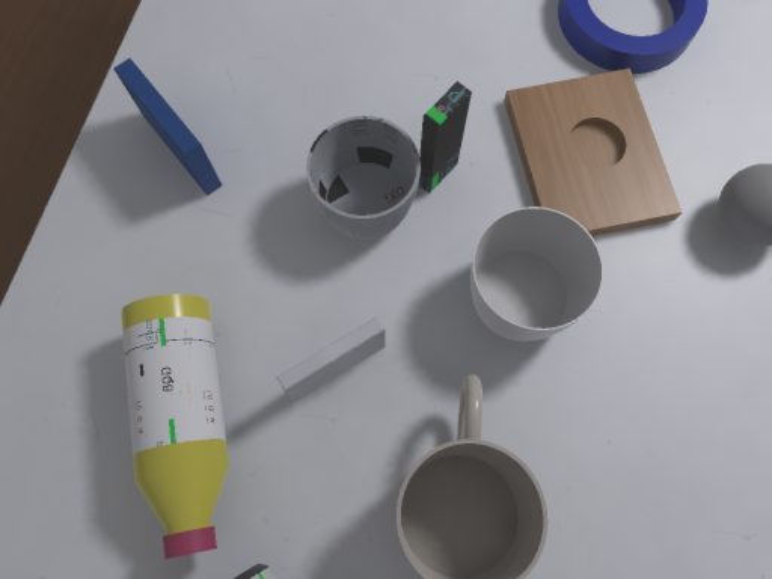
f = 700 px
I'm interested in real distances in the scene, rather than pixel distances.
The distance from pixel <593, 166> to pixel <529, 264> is 9 centimetres.
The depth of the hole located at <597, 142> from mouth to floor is 1 centimetre.
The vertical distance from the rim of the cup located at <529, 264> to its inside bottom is 6 centimetres.
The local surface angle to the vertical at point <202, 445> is 47°.
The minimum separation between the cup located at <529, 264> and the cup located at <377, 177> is 5 centimetres.
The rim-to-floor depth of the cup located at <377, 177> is 5 centimetres.
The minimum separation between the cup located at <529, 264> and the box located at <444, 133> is 6 centimetres.
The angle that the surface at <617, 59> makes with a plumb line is 1°.
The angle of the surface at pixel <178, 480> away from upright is 63°.
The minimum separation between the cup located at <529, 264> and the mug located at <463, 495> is 4 centimetres.
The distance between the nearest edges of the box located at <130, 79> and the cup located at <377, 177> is 7 centimetres.
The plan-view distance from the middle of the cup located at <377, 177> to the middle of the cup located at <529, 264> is 13 centimetres.
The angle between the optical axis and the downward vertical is 17°.
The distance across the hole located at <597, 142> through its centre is 4 centimetres.
